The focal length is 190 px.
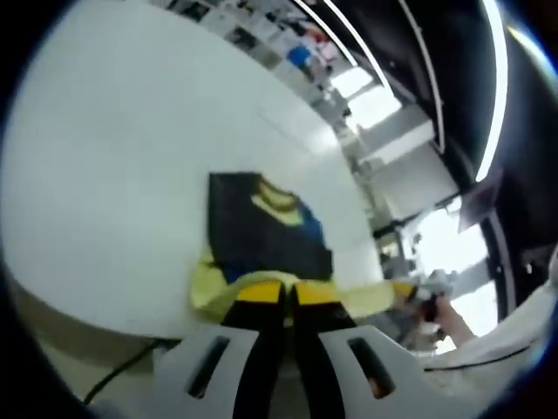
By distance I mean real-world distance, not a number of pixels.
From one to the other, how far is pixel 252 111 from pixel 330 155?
52.8 centimetres

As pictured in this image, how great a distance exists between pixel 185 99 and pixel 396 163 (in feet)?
18.744

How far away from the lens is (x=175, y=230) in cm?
22.3

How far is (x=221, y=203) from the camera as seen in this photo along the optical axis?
0.292m

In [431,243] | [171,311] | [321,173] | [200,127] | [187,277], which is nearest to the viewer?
[171,311]

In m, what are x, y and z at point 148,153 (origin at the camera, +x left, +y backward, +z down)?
(0.218, -0.226, -0.080)

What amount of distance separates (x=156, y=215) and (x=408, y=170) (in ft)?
18.744

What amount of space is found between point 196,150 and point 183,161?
42 millimetres

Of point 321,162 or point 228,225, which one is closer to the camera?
point 228,225

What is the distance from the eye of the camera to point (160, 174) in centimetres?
23.4

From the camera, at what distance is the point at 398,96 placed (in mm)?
4710

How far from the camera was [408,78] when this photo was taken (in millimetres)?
3355

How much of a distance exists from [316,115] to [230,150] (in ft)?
3.232

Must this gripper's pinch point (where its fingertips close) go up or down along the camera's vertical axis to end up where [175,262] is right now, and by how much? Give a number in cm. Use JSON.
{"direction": "down", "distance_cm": 2.6}

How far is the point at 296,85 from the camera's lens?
85.01 inches

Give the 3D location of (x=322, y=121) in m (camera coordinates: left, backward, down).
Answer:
(-0.254, -1.215, -0.585)

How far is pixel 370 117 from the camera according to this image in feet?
17.530

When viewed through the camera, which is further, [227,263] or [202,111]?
[202,111]

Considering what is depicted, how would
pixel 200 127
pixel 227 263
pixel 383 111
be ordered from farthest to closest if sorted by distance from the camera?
1. pixel 383 111
2. pixel 200 127
3. pixel 227 263

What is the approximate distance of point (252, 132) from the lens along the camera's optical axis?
1.570 feet

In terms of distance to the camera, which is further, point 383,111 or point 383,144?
point 383,111

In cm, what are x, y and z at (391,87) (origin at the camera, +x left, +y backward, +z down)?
(-365.3, -477.8, -405.9)

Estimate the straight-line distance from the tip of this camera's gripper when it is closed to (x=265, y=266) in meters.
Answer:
0.191

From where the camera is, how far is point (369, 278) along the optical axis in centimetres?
65.2

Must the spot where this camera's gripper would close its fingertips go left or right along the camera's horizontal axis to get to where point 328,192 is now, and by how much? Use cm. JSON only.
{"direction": "right", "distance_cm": 16.0}

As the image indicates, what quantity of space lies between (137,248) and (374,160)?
4.459m

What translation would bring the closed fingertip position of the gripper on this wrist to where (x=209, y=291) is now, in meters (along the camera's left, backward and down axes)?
(0.101, -0.092, 0.068)
